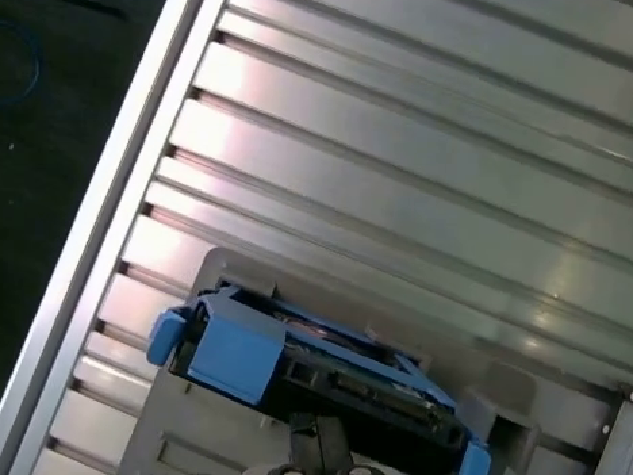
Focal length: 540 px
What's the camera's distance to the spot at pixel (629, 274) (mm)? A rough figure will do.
Approximately 342 mm.

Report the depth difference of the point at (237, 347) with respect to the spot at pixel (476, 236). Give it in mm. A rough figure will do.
Approximately -163 mm.

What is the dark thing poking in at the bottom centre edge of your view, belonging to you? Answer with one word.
gripper

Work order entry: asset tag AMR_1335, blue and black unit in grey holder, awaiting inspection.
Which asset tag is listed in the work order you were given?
AMR_1335

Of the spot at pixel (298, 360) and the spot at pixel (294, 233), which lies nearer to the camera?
The spot at pixel (298, 360).

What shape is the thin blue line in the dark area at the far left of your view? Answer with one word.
curved

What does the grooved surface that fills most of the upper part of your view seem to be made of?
Bare metal, likely aluminium

